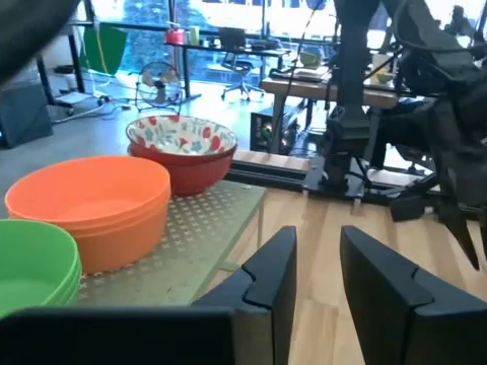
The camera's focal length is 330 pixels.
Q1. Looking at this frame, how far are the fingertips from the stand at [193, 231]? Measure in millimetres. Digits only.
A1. 240

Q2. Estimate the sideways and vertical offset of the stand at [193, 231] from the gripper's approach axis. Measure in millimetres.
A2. left 106 and down 98

